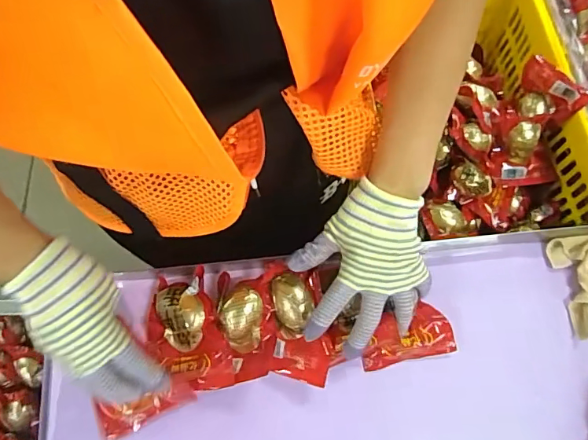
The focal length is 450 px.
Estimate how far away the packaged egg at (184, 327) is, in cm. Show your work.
Endpoints: (163, 277), (199, 390)
Actual size ≈ 11.6 cm
Apparent size = √((199 - 163)² + (390 - 277)²) = 119 px
Distance from the camera = focal length × actual size / apparent size = 450 × 11.6 / 119 = 43.9 cm
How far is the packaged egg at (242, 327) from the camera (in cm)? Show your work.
Endpoints: (225, 271), (240, 383)
Actual size ≈ 11.2 cm
Apparent size = √((240 - 225)² + (383 - 271)²) = 113 px
Distance from the camera = focal length × actual size / apparent size = 450 × 11.2 / 113 = 44.6 cm
